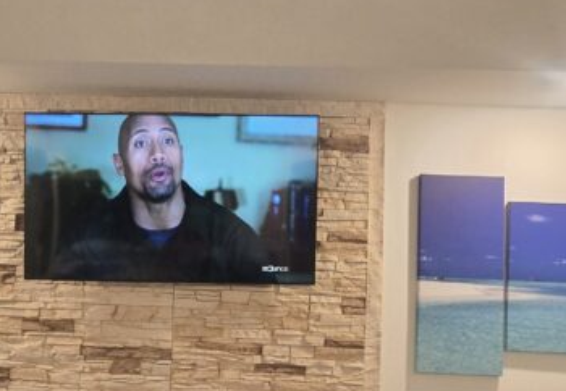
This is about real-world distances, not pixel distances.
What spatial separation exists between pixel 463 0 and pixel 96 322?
6.71 feet

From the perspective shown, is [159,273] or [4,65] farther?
[159,273]

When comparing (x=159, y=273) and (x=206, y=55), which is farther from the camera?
(x=159, y=273)

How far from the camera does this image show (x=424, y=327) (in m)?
3.13

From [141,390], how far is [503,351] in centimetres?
169

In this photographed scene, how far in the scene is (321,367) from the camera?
3.06 m

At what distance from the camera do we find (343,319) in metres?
3.09

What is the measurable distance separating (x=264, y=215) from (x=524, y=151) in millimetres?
1294

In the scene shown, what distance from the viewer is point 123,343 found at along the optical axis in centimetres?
293

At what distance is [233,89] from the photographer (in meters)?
2.90

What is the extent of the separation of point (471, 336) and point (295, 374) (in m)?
0.83

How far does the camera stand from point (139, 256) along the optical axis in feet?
9.38

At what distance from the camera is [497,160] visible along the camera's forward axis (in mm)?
3270

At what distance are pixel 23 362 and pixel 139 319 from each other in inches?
23.5

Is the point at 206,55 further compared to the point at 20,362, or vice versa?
the point at 20,362

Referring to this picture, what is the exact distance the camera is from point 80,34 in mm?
2322

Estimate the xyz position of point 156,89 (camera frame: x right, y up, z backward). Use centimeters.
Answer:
(-59, 49, -293)

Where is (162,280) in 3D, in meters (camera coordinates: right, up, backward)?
(-0.55, -0.39, -2.87)

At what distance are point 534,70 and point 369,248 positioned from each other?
102 cm

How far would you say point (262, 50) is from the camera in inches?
95.1

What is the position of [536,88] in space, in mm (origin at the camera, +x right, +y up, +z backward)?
(1018, 443, -2895)
